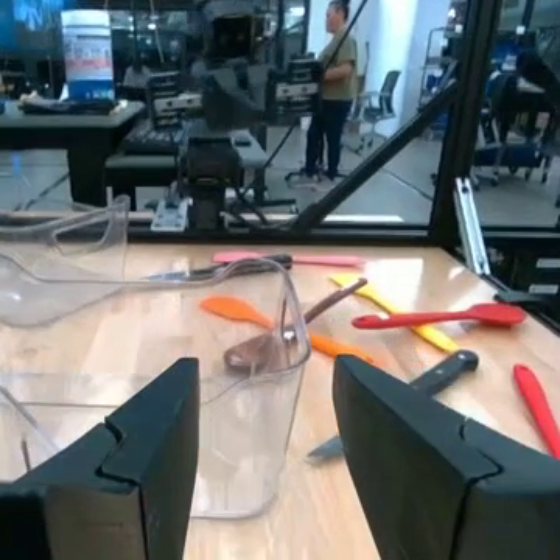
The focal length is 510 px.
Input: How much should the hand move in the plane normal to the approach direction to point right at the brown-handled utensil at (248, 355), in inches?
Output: Shift 0.7 inches to the right and 6.2 inches down.
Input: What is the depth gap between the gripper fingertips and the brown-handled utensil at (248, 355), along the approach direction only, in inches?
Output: Around 12.1 inches to go.
